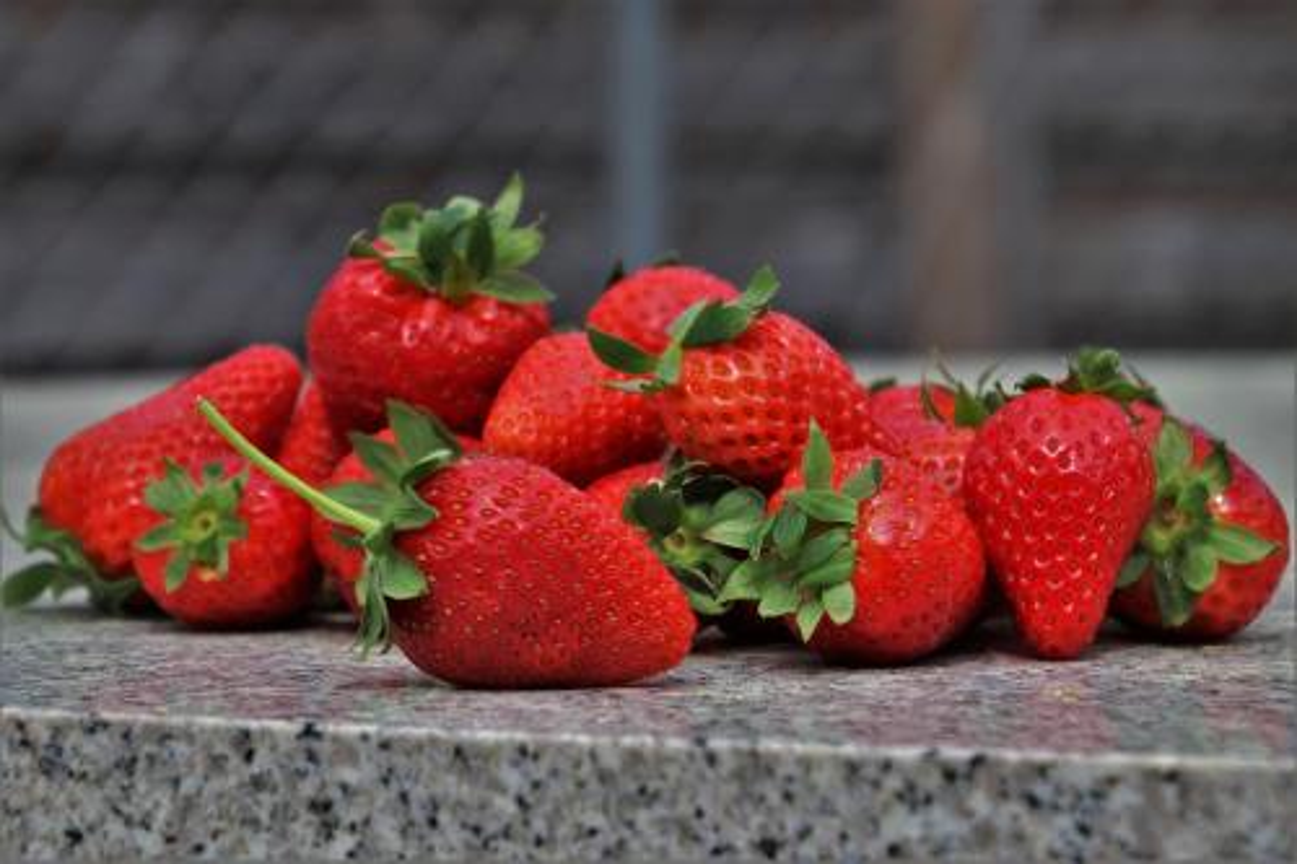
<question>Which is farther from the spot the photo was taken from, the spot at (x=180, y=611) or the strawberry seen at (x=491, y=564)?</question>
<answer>I'd go with the spot at (x=180, y=611).</answer>
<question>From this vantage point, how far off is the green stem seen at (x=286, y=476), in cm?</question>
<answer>Roughly 46.8 cm from the viewpoint.</answer>
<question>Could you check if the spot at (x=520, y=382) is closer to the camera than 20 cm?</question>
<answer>No</answer>
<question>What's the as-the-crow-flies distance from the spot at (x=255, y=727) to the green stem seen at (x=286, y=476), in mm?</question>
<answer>Best guess: 45 mm.</answer>
